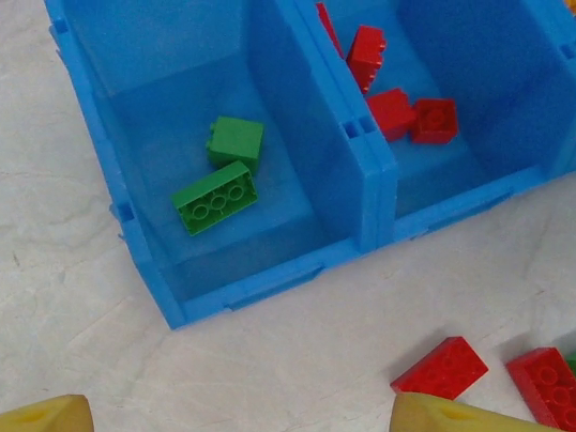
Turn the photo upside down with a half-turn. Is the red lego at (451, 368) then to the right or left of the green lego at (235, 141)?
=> left
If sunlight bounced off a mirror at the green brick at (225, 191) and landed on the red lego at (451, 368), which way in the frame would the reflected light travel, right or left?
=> right
